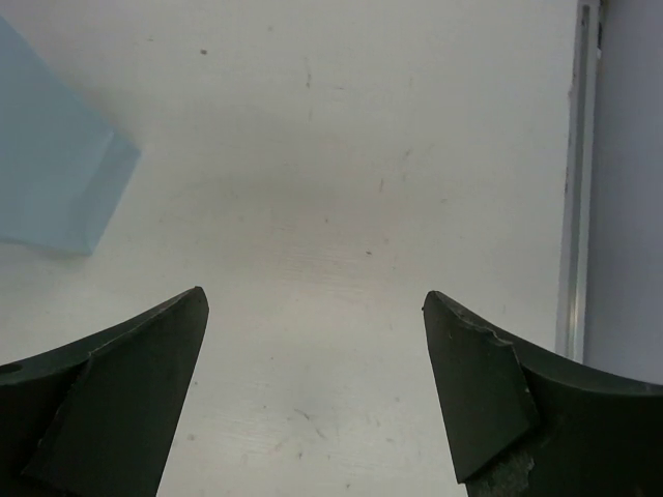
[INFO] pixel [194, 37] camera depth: 418 mm
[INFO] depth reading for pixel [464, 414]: 106 mm
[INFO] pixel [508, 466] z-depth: 81 mm
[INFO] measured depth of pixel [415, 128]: 414 mm
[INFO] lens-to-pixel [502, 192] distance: 408 mm
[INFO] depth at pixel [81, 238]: 361 mm
